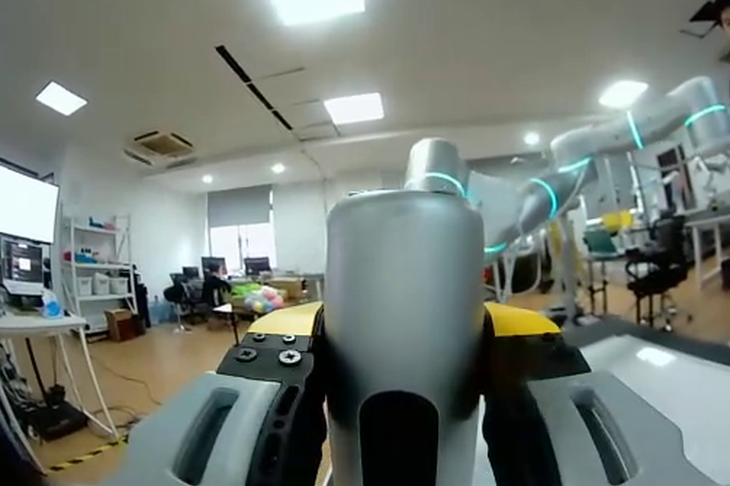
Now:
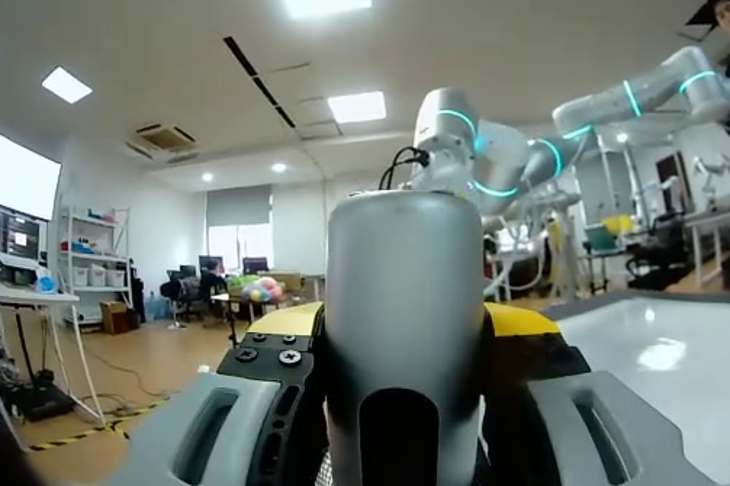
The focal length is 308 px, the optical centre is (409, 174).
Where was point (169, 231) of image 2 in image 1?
[171, 234]
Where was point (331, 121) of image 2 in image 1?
[328, 122]
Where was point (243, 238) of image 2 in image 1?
[244, 237]
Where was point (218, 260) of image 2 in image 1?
[220, 261]
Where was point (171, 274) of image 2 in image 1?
[175, 278]
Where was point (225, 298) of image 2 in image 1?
[228, 309]
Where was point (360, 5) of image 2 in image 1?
[353, 9]
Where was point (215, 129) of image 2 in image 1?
[212, 134]
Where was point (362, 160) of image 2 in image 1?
[361, 159]
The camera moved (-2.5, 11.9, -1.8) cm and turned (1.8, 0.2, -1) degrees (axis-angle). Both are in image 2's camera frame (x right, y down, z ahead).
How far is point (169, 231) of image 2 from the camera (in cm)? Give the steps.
Same point in image 1: (171, 234)
Lens distortion: too large to triangulate
Depth ≈ 408.7 cm
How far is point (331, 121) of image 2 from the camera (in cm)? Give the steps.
Same point in image 1: (328, 122)
Lens distortion: small
With the camera's turn undone = (328, 122) rotated by (-1.8, -0.2, 1) degrees = (328, 130)
Parallax in y = 130 - 121 = 9 px, too small to triangulate
Depth ≈ 365.5 cm
